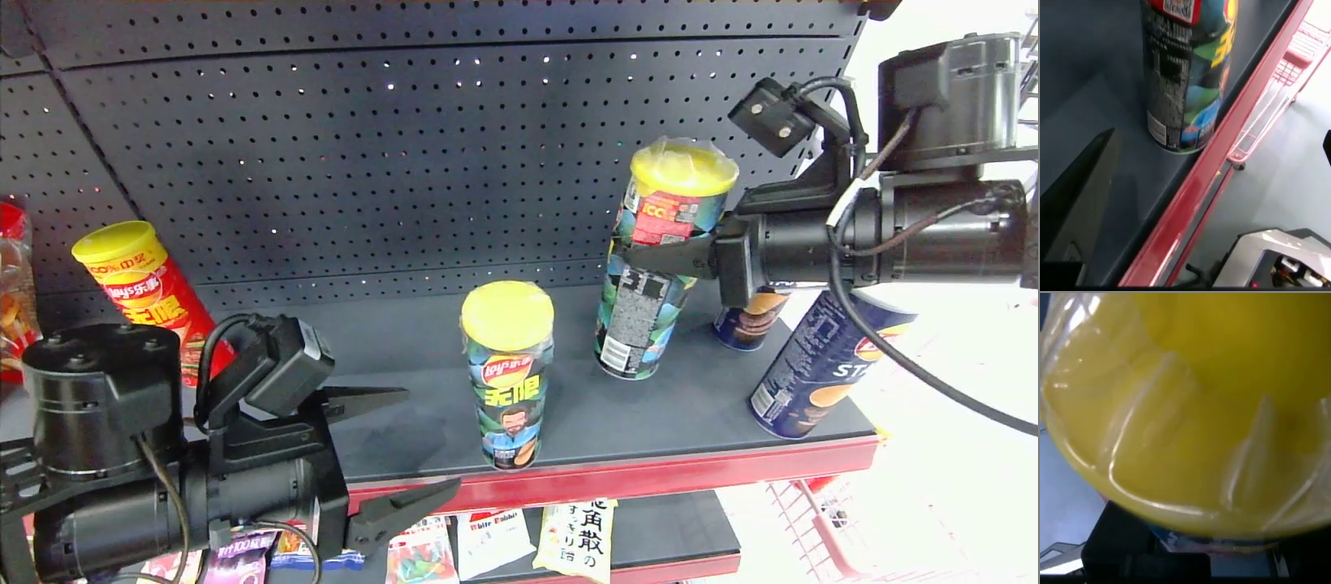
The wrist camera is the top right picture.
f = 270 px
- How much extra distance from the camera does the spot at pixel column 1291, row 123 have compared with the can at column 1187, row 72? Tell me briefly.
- Just about 130.1 centimetres.
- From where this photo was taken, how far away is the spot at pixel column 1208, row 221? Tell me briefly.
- Roughly 112.7 centimetres.
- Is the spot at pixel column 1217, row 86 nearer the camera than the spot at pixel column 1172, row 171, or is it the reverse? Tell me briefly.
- It's the spot at pixel column 1217, row 86.
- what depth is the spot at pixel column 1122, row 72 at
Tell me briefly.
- The spot at pixel column 1122, row 72 sits about 29.6 centimetres away.
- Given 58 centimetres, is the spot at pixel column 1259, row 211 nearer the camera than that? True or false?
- False
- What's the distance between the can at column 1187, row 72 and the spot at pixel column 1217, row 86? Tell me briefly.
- They're about 3.1 centimetres apart.
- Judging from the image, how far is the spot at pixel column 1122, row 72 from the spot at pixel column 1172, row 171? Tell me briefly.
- 13.0 centimetres
